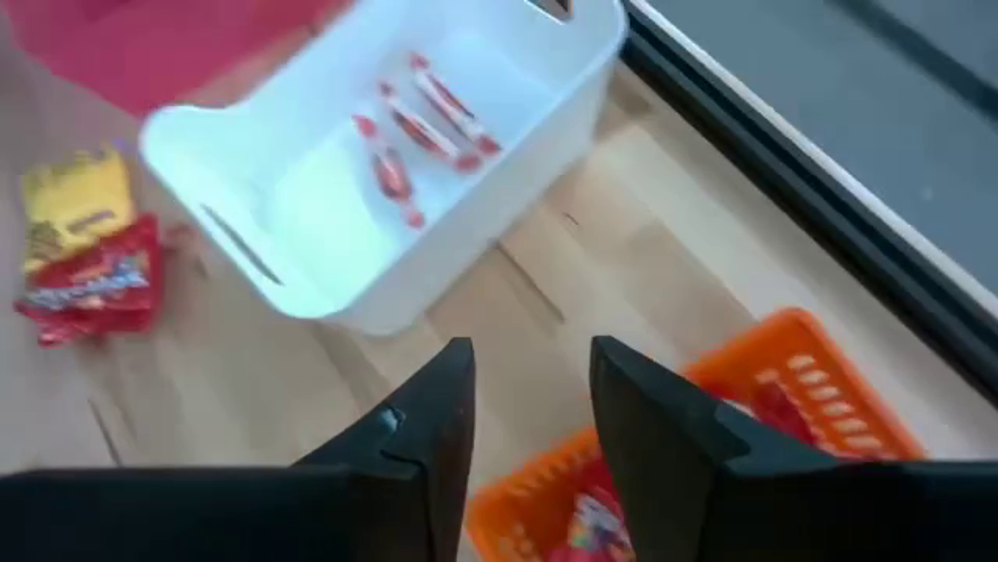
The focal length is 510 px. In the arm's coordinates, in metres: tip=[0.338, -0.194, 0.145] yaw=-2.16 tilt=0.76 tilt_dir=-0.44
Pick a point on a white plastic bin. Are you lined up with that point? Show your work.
White plastic bin: at (336, 149)
Going straight down, the gripper lands at: (560, 432)
Error right in the image ≈ -0.125 m
Error up in the image ≈ 0.162 m
Image right, in the arm's axes = (cos(yaw), sin(yaw)) = (cos(-2.16), sin(-2.16)) = (-0.556, -0.831)
Image up, in the arm's axes = (-sin(yaw), cos(yaw)) = (0.831, -0.556)
Move = error right × image right + error up × image up = -0.125 × (-0.556, -0.831) + 0.162 × (0.831, -0.556) = (0.204, 0.014) m
Goal = tip + move = (0.338, -0.194) + (0.204, 0.014) = (0.542, -0.180) m
Distance to move = √(0.204² + 0.014²) = 0.204 m
Lined up (within 0.02 m)? 0.204 ≥ 0.02, so no
